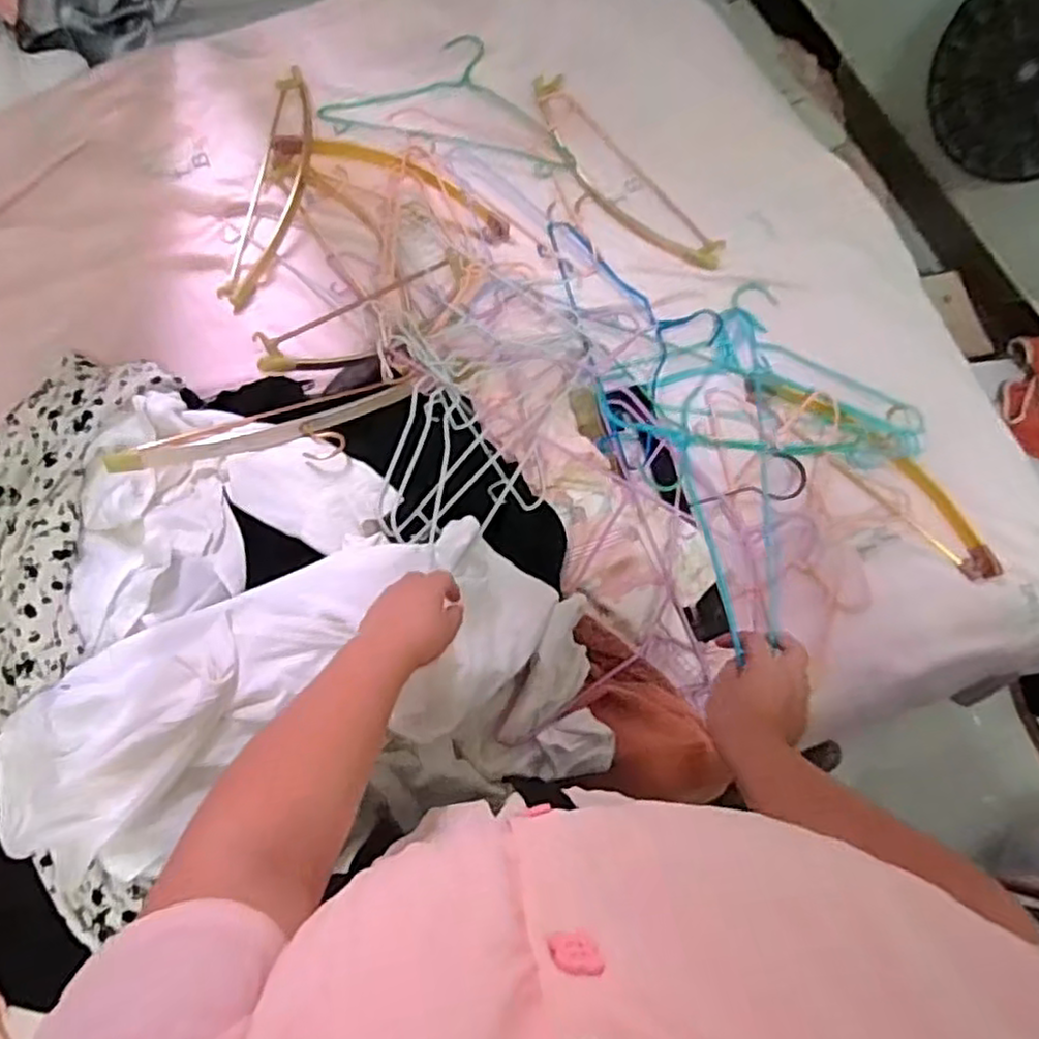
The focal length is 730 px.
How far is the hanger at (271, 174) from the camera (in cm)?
105.3
